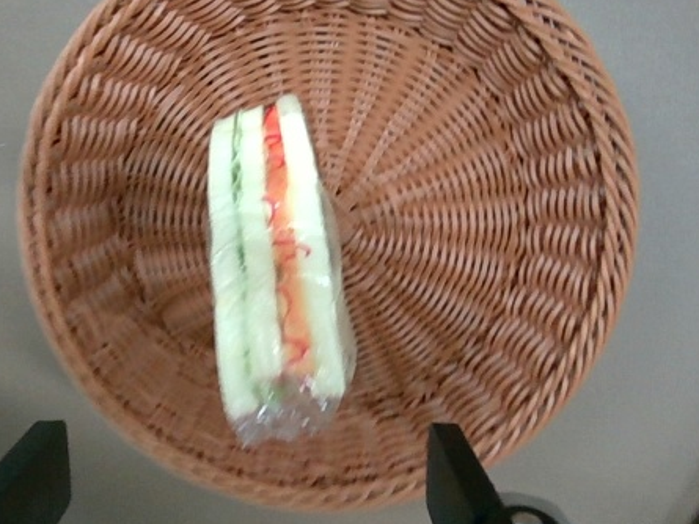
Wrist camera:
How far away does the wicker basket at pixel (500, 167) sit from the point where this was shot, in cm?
32.3 centimeters.
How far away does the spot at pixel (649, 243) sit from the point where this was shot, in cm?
35.5 centimeters.
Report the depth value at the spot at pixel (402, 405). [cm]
35.1 centimeters.
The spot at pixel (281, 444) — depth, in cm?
33.9 centimeters.
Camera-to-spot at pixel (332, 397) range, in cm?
23.2 centimeters.
